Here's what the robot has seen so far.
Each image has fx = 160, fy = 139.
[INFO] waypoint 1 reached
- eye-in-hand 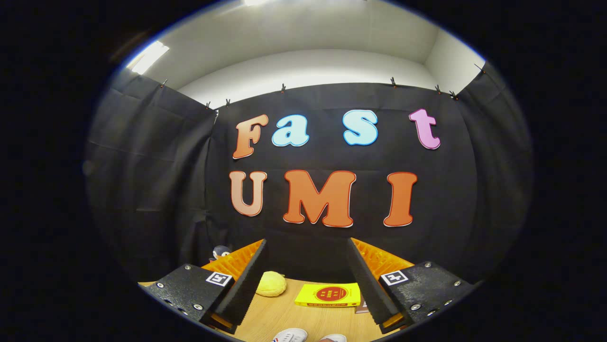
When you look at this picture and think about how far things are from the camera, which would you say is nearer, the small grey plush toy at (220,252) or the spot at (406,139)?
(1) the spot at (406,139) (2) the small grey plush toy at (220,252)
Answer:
(2) the small grey plush toy at (220,252)
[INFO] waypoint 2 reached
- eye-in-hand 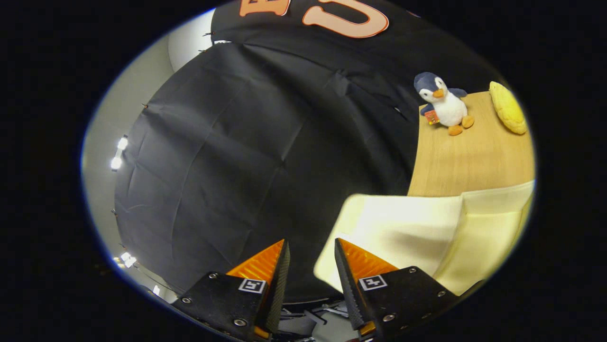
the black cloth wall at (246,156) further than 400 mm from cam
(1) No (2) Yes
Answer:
(2) Yes
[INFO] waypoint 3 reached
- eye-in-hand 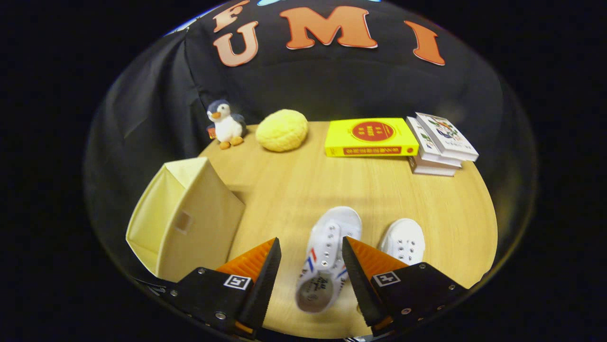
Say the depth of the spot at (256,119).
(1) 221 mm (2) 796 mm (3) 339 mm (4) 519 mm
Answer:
(2) 796 mm
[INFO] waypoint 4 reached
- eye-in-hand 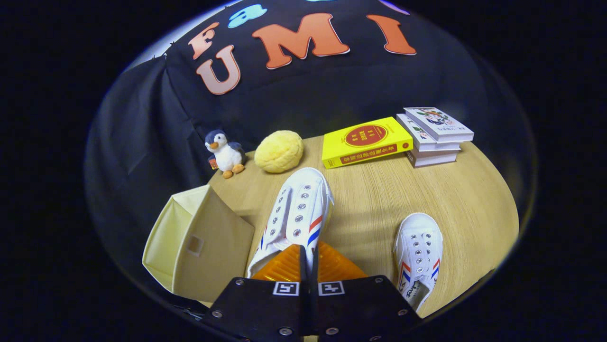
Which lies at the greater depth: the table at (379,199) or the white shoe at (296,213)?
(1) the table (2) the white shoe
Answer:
(1) the table
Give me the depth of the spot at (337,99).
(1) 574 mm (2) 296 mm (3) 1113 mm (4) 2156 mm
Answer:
(1) 574 mm
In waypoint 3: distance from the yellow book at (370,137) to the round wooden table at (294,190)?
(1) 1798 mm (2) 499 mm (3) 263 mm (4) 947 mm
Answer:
(3) 263 mm
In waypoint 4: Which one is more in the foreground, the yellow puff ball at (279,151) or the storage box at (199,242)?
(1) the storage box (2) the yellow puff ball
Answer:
(1) the storage box
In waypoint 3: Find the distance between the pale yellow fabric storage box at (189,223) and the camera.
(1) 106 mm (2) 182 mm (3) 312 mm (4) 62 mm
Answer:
(2) 182 mm
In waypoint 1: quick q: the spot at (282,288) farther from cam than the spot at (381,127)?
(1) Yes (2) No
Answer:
(2) No
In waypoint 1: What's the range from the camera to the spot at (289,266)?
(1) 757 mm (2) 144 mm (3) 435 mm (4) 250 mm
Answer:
(1) 757 mm
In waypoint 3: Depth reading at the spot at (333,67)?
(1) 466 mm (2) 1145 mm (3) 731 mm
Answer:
(1) 466 mm
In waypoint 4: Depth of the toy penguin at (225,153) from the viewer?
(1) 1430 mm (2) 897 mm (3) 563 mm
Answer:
(3) 563 mm
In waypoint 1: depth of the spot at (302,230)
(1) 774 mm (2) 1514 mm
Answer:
(1) 774 mm
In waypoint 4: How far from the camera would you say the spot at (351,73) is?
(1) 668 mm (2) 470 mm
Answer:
(2) 470 mm
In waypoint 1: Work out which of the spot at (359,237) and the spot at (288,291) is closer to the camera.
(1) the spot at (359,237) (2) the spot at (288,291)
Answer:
(2) the spot at (288,291)
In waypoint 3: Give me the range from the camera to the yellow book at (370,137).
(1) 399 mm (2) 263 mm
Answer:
(1) 399 mm
